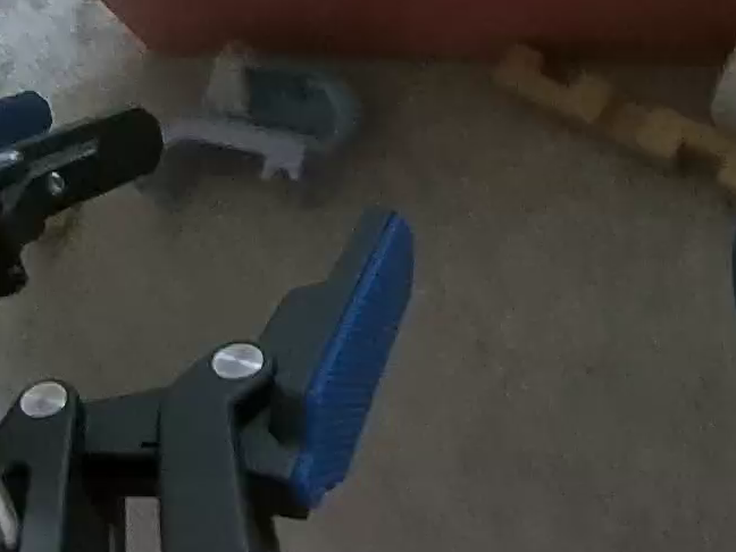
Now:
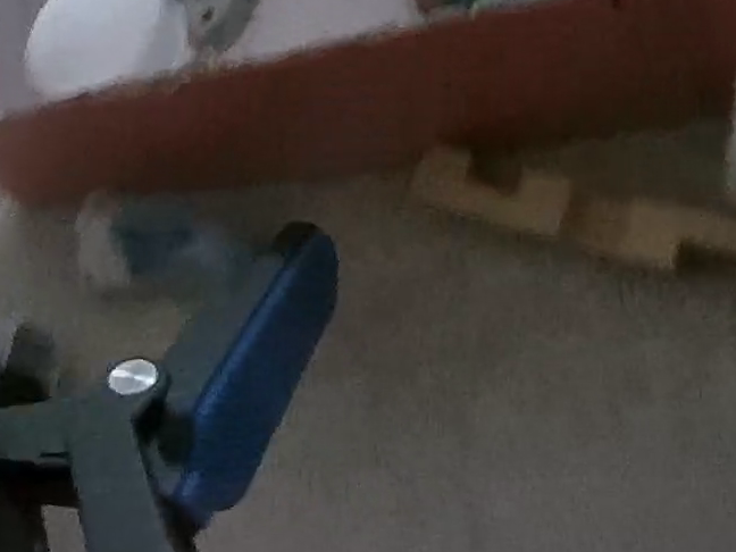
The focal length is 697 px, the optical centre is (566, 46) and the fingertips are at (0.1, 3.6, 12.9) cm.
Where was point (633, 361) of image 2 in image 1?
[630, 227]
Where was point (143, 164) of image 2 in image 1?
[281, 25]
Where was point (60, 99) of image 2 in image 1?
out of view
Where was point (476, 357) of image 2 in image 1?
[514, 208]
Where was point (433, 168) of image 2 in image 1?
[512, 60]
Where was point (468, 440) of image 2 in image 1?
[493, 271]
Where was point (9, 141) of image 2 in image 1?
out of view
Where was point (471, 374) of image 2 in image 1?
[507, 220]
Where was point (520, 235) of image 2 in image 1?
[567, 120]
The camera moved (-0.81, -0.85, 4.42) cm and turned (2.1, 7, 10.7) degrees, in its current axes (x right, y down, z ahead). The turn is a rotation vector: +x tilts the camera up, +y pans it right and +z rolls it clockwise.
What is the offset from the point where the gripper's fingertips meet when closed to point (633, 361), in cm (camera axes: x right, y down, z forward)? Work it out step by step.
Same point in image 1: (630, 227)
Lens distortion: too large to triangulate
Depth: about 11.4 cm
Right of the camera: about 1.2 cm
Down from the camera: about 5.6 cm
From the fingertips = (right, down, depth) - fingertips = (1.2, 5.6, 11.4) - (0.1, 3.6, 12.9) = (1.1, 2.0, -1.5) cm
Would closing now pinch that exact spot? maybe
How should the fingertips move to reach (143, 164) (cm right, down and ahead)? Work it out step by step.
Same point in image 1: (281, 25)
Lens distortion: too large to triangulate
Depth: about 14.2 cm
Right of the camera: about -10.1 cm
Down from the camera: about 2.8 cm
From the fingertips = (right, down, depth) - fingertips = (-10.1, 2.8, 14.2) - (0.1, 3.6, 12.9) = (-10.2, -0.8, 1.3) cm
Would closing now pinch that exact spot? no
